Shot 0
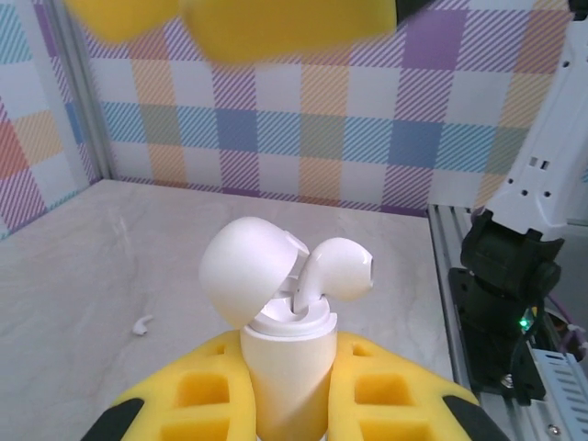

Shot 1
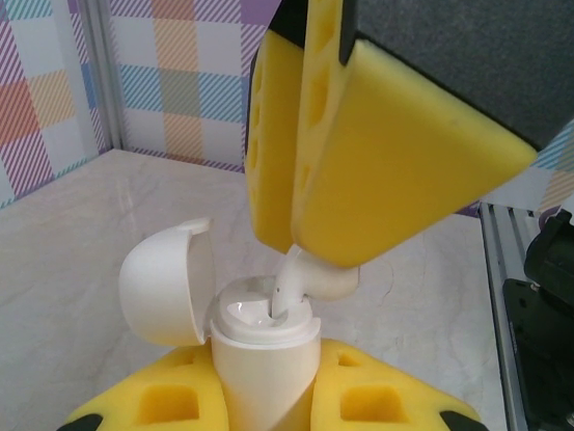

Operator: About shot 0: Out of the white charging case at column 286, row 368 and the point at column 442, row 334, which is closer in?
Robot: That's the white charging case at column 286, row 368.
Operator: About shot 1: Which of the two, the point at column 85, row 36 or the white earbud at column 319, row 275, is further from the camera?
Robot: the point at column 85, row 36
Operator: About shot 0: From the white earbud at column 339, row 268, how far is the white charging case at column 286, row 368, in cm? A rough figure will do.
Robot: Estimated: 2 cm.
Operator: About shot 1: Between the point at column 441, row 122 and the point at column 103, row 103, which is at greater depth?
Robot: The point at column 103, row 103 is more distant.
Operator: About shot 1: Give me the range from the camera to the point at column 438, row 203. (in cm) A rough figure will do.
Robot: It's roughly 7 cm from the lens.
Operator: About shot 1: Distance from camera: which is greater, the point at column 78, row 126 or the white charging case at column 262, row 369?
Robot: The more distant is the point at column 78, row 126.
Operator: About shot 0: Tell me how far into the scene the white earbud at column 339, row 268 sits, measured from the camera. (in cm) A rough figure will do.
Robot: 8 cm or so.
